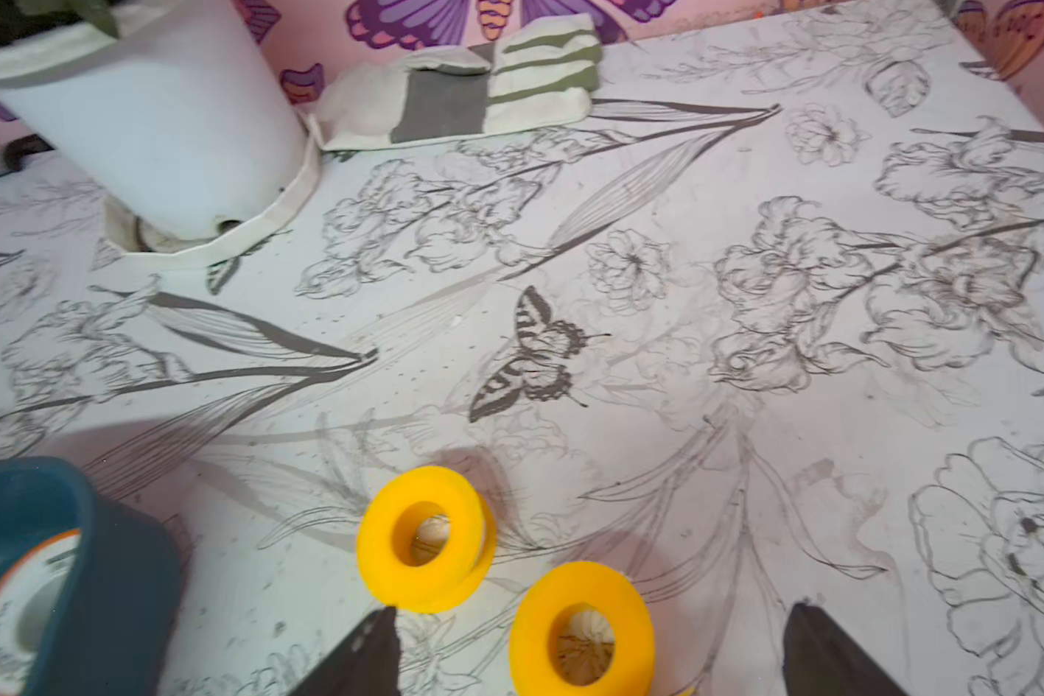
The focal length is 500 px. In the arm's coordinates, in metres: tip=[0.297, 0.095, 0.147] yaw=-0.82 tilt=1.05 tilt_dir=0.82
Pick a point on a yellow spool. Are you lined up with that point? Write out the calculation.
Yellow spool: pixel (580, 649)
Going straight down, the gripper lands at: (630, 672)
Error right in the picture: about -0.023 m
Error up in the picture: about 0.009 m
Picture right, in the arm's axes = (cos(yaw), sin(yaw)) = (cos(-0.82), sin(-0.82)) = (0.682, -0.731)
Picture up, in the arm's axes = (-sin(yaw), cos(yaw)) = (0.731, 0.682)
Move = error right * picture right + error up * picture up = -0.023 * (0.682, -0.731) + 0.009 * (0.731, 0.682) = (-0.009, 0.023) m
New position = tip + move = (0.297, 0.095) + (-0.009, 0.023) = (0.288, 0.118) m
Distance to move = sqrt((-0.009)^2 + 0.023^2) = 0.025 m
Lined up (within 0.02 m)? 0.025 >= 0.02, so no
